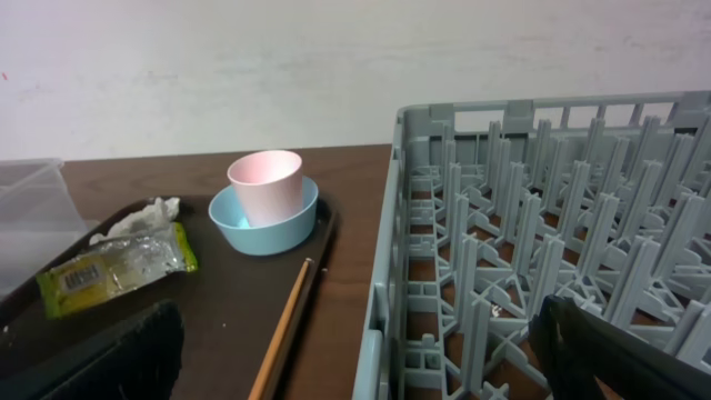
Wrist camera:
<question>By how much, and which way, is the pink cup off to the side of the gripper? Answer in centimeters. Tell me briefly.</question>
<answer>Roughly 7.3 cm left.</answer>
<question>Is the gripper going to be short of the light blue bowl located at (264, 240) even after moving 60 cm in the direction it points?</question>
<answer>no</answer>
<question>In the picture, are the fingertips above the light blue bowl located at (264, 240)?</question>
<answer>No.</answer>
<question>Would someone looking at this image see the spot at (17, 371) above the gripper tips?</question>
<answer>No.</answer>
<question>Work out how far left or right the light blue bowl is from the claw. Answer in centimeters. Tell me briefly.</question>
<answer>Should be 8.9 cm left.</answer>
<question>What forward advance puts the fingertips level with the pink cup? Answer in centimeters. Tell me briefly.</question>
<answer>Approx. 24.8 cm.</answer>
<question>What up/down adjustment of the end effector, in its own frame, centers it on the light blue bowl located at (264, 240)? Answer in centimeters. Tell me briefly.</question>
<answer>You'd move 11.7 cm down.</answer>
